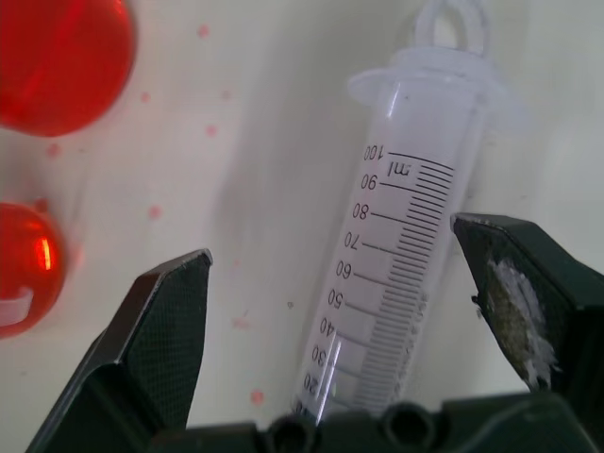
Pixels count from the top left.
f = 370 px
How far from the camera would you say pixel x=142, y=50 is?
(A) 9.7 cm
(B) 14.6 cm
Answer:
B
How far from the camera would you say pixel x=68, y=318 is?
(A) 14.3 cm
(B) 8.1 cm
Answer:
A
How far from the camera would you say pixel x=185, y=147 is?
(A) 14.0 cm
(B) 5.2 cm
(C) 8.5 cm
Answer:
A
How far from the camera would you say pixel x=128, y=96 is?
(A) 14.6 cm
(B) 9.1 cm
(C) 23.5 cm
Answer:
A
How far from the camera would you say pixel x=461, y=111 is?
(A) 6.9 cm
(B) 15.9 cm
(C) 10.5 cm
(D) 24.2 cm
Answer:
C
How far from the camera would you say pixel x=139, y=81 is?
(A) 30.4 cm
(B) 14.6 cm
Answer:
B
